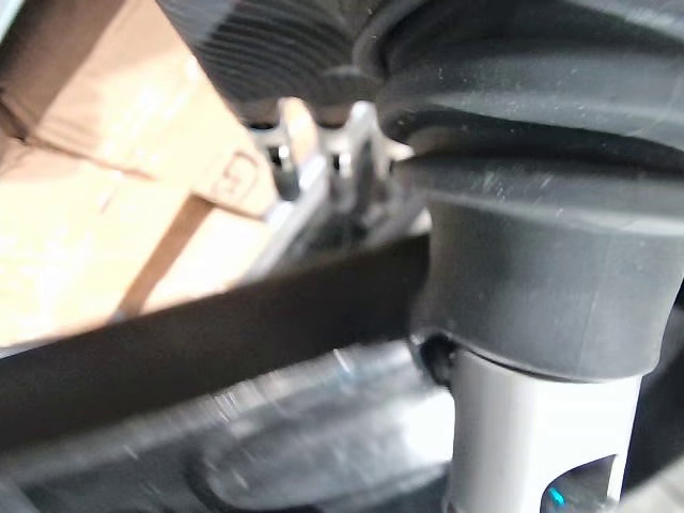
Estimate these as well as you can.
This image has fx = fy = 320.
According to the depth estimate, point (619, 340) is 2.3 inches from the camera.
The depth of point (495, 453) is 2.9 inches.
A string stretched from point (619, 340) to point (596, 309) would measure 0.3 inches.
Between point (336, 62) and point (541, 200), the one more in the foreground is point (541, 200).
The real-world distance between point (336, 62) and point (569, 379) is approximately 3.4 inches.
